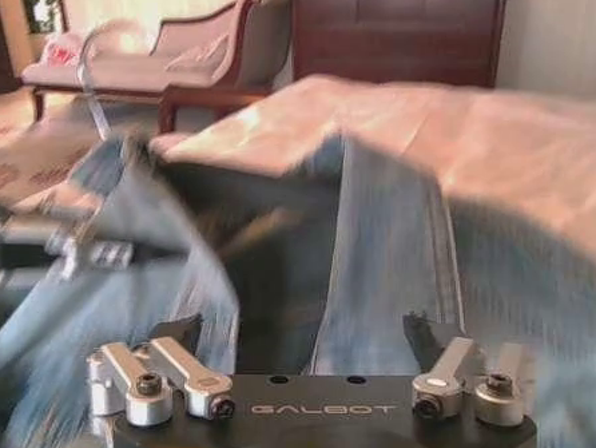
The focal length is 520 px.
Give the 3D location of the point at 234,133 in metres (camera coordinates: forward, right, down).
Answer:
(1.089, -0.133, -0.191)

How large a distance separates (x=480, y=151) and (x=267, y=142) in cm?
40.3

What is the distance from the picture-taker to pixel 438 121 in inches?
45.28

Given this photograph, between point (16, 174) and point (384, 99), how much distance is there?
222.0 cm

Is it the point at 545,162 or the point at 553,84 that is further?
the point at 553,84

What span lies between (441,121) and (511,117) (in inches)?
6.51

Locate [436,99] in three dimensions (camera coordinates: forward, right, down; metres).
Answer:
(1.313, 0.345, -0.312)

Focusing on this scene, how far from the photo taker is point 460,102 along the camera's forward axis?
51.41 inches

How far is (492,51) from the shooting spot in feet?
8.902

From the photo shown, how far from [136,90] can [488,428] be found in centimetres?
350.9

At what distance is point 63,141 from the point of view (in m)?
3.250

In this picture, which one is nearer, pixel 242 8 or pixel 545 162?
pixel 545 162

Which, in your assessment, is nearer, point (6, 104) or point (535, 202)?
point (535, 202)

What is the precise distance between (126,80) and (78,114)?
717mm

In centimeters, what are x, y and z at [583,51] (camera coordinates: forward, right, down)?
(296.0, 160.5, -97.3)

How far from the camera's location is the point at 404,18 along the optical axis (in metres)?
2.801

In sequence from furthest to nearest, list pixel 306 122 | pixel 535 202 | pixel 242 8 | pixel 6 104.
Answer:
pixel 6 104 > pixel 242 8 > pixel 306 122 > pixel 535 202

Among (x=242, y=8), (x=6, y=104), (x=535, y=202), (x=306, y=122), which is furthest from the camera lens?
(x=6, y=104)

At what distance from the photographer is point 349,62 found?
3.007 meters

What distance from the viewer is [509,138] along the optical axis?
1048mm

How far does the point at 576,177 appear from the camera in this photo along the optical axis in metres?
0.884

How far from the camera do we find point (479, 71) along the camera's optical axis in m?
2.776

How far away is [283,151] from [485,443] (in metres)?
0.915
